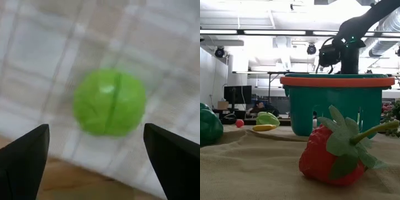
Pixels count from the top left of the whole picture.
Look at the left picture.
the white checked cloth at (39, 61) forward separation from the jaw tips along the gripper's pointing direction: 4.2 cm
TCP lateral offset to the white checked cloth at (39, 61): left 4.3 cm
